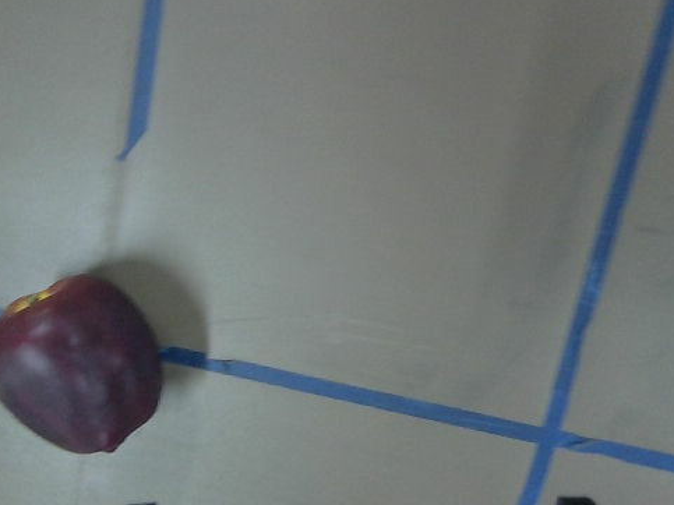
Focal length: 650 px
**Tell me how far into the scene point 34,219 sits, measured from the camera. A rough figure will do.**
34cm.

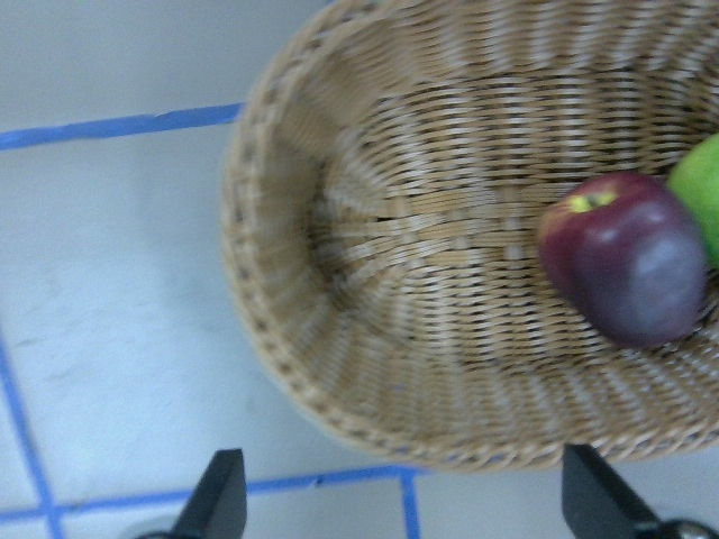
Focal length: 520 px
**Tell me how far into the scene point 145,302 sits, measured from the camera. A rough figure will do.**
31cm.

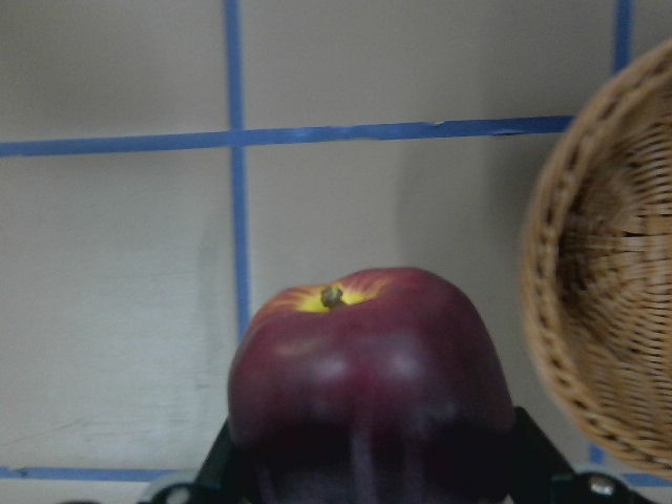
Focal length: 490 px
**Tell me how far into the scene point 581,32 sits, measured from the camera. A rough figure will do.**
28cm.

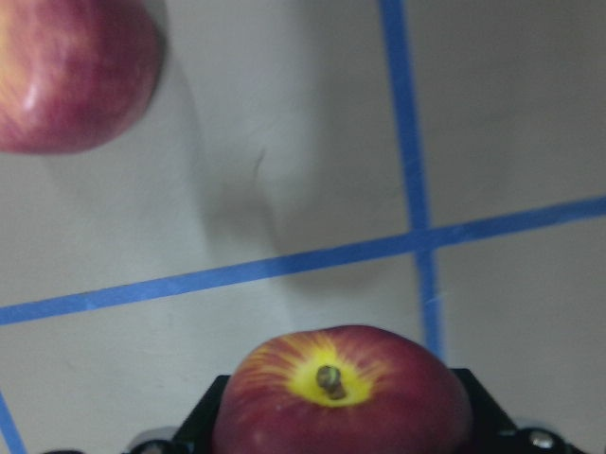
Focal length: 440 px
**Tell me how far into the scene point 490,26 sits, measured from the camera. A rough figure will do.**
20cm.

